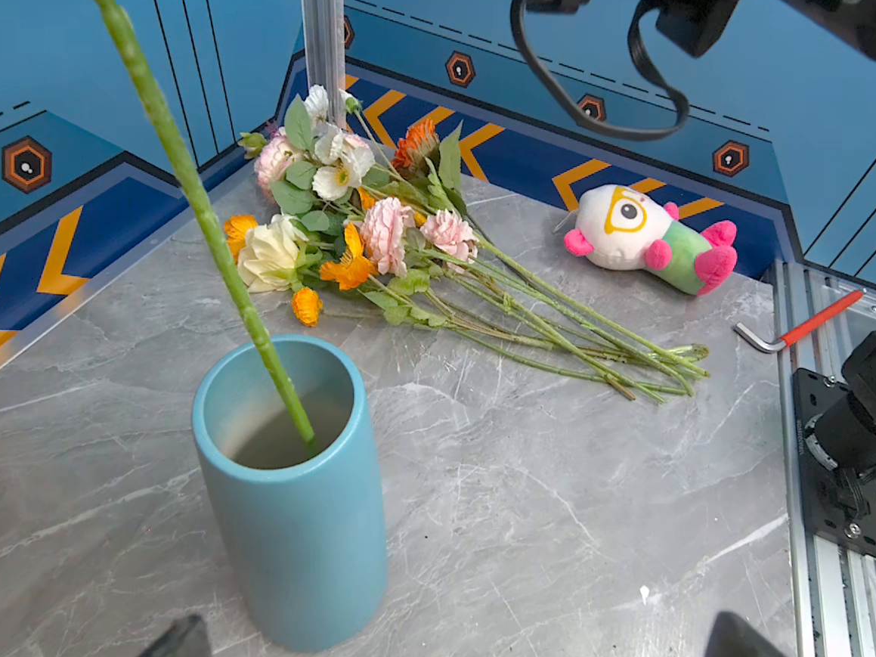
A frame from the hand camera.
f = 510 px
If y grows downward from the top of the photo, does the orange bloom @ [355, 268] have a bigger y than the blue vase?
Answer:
No
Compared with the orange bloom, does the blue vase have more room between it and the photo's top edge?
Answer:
Yes
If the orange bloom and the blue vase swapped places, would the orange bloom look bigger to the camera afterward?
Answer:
Yes
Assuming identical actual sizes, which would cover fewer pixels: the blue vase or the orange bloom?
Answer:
The orange bloom
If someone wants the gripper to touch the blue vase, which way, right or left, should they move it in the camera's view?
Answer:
Left
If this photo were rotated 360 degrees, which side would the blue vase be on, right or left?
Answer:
Left
